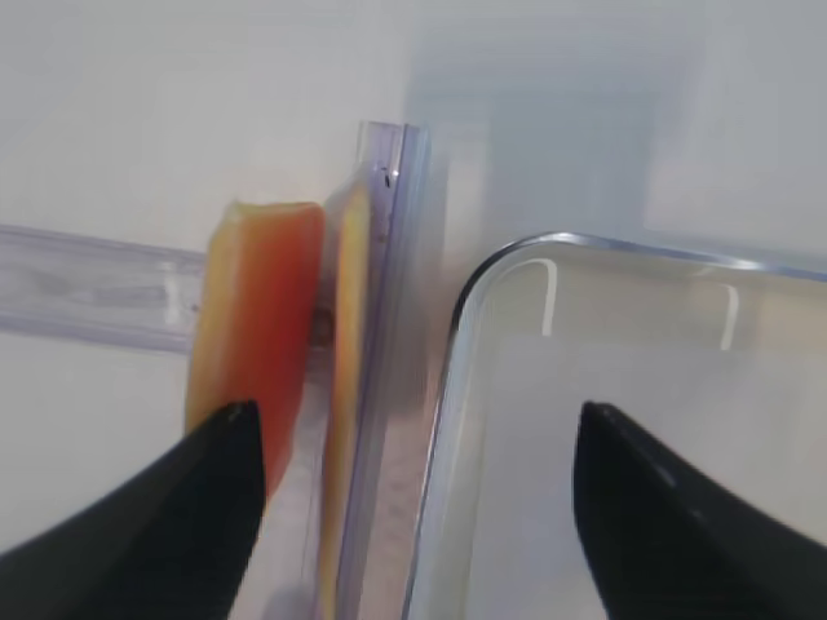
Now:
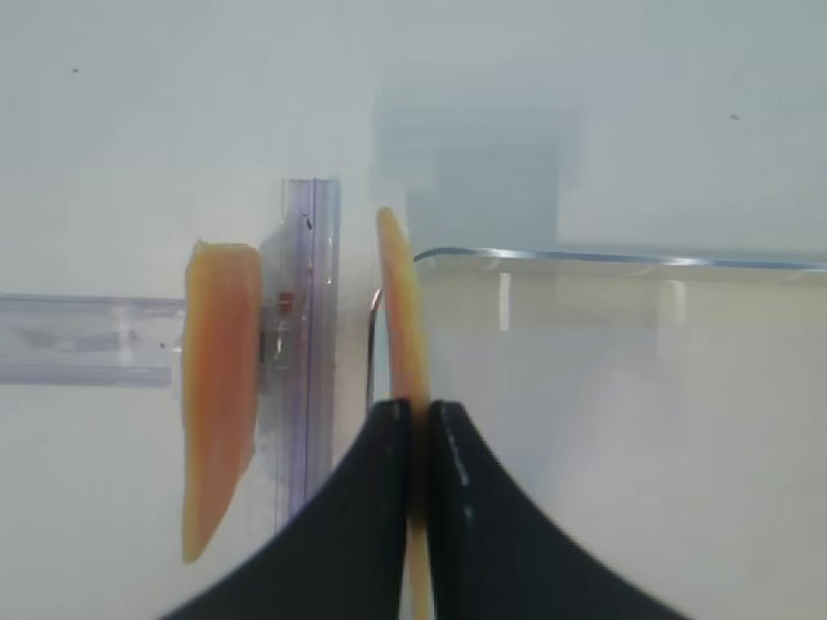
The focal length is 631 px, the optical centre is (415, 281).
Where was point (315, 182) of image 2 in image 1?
[406, 129]
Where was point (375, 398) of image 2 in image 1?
[448, 400]
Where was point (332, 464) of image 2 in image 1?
[382, 472]
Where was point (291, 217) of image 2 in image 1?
[367, 169]
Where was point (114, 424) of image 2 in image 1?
[131, 395]
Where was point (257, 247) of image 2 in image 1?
[322, 203]
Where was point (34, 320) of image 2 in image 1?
[45, 262]
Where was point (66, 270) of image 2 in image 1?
[87, 205]
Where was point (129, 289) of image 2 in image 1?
[161, 237]
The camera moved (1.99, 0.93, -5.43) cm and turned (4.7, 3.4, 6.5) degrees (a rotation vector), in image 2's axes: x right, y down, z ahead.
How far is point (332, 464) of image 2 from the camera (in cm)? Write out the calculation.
Same point in image 1: (382, 472)
Lens distortion: small
Corrected for the turn = (382, 472) rotated by (-4.7, -3.4, -6.5) degrees = (368, 536)
Disparity in y = 536 − 464 = 72 px
Pixels from centre = 536 − 281 = 255 px
Depth = (focal length × move down − pixels from centre × move ahead) / disparity = (631 × 0.93 − 255 × (-5.43)) / 72 = (586.83 − (-1384.65)) / 72 = 1971.48 / 72 = 27.4 cm
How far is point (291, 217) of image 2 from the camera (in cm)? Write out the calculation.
Same point in image 1: (367, 169)
Lens distortion: small
Corrected for the turn = (367, 169) rotated by (-4.7, -3.4, -6.5) degrees = (320, 229)
Disparity in x = 320 − 291 = 29 px
Pixels from centre = 320 − 415 = -95 px
Depth = (focal length × move right − pixels from centre × move ahead) / disparity = (631 × 1.99 − (-95) × (-5.43)) / 29 = (1255.69 − 515.85) / 29 = 739.84 / 29 = 25.5 cm
